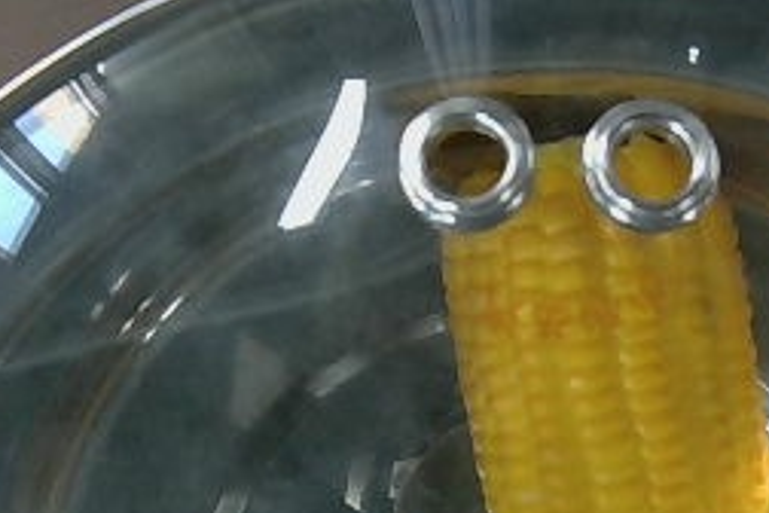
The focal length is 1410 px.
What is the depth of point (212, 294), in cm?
24.1
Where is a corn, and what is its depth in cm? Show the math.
Location: (605, 349)
Endpoints: (478, 448), (759, 404)
Size in pixels = √((759 − 478)² + (448 − 404)²) = 284 px
Physical size ≈ 4.7 cm
Depth = focal length × physical size ÷ size in pixels = 1410 × 4.7 ÷ 284 = 23.3 cm
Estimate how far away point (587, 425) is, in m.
0.225
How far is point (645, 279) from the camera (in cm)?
21.9
